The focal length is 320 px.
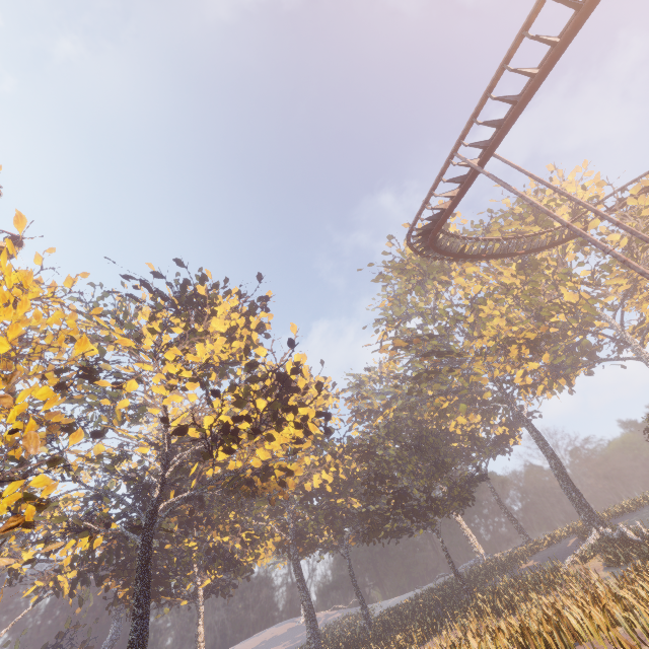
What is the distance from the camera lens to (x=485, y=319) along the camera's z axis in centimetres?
3166

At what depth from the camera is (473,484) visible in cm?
3659

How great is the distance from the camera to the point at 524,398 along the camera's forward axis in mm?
44062

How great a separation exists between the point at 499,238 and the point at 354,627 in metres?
53.1

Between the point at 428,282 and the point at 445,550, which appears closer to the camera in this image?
the point at 445,550

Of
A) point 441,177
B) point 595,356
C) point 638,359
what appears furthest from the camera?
point 595,356

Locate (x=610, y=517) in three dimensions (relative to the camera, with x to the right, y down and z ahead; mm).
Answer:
(31285, 21096, 35438)

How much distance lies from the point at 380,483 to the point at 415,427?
16543mm

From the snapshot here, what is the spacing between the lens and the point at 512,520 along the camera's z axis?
44.8 meters

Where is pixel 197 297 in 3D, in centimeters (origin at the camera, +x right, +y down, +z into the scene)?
(-1047, -221, 2670)

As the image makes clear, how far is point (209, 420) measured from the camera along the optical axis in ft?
69.8

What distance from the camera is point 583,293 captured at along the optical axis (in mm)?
29578

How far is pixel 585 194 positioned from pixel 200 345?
43080mm

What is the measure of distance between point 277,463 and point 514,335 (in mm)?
27417

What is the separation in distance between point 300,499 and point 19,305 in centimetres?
4226

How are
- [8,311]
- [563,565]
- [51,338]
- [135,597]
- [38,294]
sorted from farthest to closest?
[563,565] → [135,597] → [51,338] → [38,294] → [8,311]

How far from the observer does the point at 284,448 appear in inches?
1093

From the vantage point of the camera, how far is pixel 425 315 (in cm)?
3438

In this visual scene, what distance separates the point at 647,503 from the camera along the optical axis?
3278 cm

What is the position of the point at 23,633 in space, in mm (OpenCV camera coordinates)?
(-40682, 41780, 43906)

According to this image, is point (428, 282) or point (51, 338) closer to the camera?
point (51, 338)

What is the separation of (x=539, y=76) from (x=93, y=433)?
85.4 ft

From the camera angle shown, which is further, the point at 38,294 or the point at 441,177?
the point at 441,177
